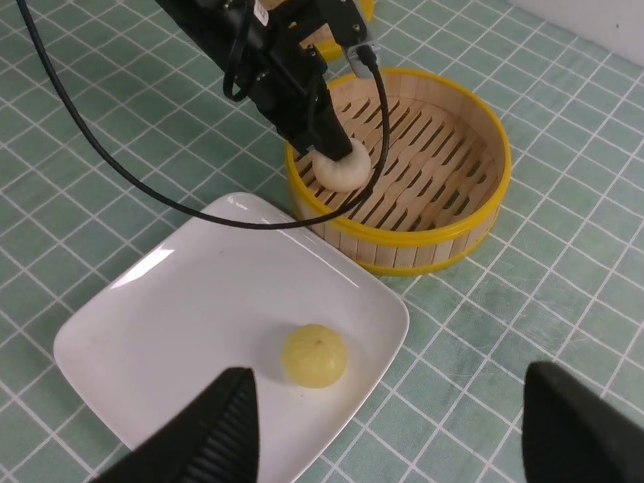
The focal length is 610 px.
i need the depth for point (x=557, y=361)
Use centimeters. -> About 53.6 centimeters.
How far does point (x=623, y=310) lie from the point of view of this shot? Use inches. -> About 22.2 inches.
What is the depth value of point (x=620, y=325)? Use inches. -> About 21.9 inches.
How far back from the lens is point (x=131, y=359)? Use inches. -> About 21.4 inches.
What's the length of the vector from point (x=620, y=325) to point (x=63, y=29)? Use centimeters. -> About 74.7 centimeters.
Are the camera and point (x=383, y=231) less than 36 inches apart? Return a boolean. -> True
